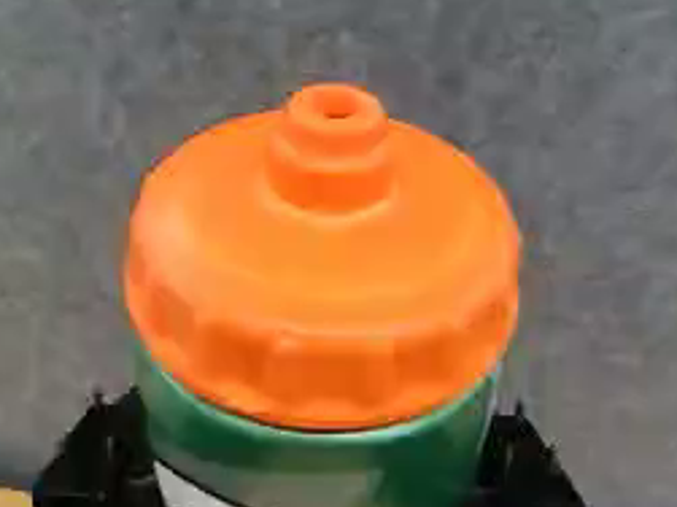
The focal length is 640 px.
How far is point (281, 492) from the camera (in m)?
0.10
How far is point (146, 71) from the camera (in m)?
0.26
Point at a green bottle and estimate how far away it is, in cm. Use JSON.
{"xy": [325, 257], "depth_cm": 9.4}
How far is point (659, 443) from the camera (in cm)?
34.8
